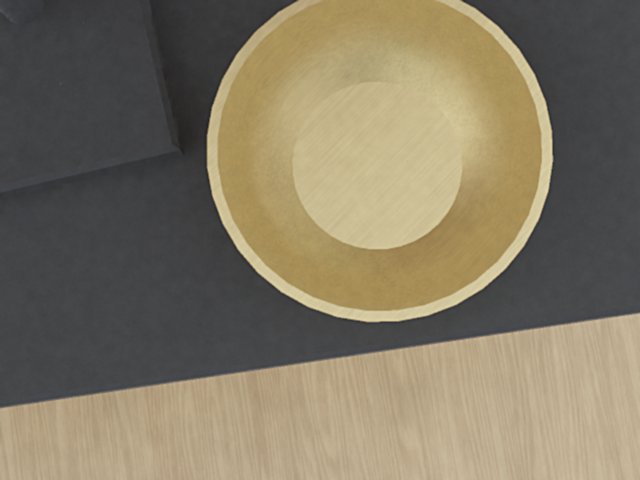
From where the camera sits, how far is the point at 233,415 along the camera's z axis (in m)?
1.128

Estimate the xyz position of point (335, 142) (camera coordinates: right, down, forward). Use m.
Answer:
(0.005, -0.031, 0.449)

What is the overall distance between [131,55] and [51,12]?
29mm

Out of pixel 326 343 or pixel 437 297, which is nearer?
pixel 437 297

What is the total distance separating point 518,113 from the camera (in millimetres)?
430

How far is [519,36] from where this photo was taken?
17.93 inches

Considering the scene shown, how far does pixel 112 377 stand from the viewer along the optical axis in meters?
0.447

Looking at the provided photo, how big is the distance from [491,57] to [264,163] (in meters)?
0.077

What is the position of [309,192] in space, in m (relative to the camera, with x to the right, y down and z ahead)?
(-0.003, -0.015, 0.447)

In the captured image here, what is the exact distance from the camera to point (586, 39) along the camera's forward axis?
455 mm

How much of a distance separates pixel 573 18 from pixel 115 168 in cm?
15.3

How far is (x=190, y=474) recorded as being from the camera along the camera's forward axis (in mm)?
1124

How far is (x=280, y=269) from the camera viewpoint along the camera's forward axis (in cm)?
42.3

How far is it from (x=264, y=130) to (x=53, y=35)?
72 mm

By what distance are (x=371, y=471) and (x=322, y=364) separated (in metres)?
0.092

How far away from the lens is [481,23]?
0.421 metres

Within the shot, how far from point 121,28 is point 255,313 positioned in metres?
0.098

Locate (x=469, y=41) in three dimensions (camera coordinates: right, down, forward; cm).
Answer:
(4.5, -6.0, 43.2)

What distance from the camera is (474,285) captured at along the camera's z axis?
41.3cm

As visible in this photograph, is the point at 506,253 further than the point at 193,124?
No
